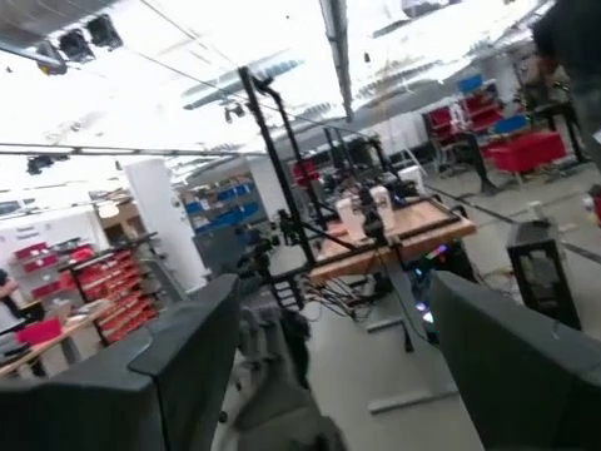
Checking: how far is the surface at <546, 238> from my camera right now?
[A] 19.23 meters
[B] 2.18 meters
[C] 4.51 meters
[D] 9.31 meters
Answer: B
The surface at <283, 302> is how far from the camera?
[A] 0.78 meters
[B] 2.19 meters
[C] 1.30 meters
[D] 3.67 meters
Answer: B
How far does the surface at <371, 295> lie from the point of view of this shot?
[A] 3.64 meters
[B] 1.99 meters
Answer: A
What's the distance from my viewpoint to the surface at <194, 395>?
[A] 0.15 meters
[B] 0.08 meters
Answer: B
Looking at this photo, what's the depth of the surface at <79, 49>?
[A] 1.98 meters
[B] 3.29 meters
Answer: B
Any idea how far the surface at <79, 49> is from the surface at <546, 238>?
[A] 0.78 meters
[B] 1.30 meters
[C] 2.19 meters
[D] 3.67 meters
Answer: D
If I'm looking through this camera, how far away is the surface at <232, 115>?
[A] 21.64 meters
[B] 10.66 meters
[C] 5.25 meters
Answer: C
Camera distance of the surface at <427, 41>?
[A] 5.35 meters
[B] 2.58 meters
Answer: A
